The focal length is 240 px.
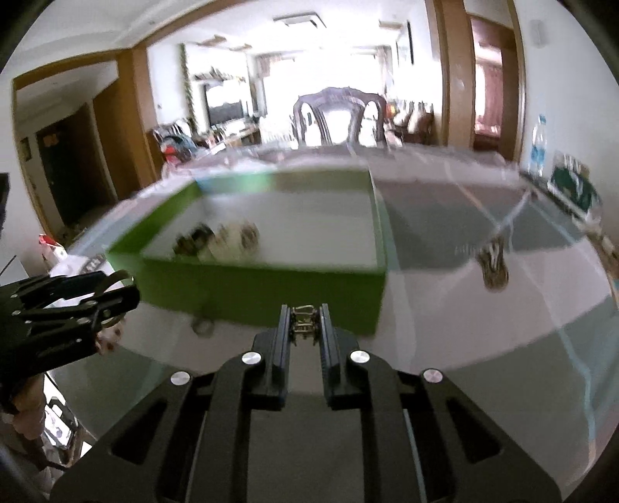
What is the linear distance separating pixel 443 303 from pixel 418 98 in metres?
3.553

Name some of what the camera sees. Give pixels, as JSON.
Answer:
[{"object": "water bottle", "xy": [539, 143]}, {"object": "small ring", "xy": [203, 327]}, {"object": "small gold-coloured trinket", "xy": [305, 325]}, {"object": "green packet", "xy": [575, 186]}]

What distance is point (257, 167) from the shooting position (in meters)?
0.578

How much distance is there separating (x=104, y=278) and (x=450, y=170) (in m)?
0.650

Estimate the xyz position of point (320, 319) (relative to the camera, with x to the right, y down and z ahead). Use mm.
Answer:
(7, 31, 106)

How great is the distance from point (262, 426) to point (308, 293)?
0.102 m

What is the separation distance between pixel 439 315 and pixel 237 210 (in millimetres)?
313

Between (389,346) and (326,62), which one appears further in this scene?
(326,62)

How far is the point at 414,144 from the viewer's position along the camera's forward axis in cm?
231.0

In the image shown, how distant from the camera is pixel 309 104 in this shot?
0.991 meters

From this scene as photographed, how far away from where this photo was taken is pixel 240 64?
4.066m

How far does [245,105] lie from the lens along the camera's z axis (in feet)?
15.282

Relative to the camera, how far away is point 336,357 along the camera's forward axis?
80 mm

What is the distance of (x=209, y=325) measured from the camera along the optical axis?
8.11 inches

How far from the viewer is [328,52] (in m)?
4.166

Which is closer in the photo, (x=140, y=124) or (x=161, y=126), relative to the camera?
(x=140, y=124)

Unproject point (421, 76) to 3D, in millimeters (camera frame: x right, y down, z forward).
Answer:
(1511, -2297, 2208)
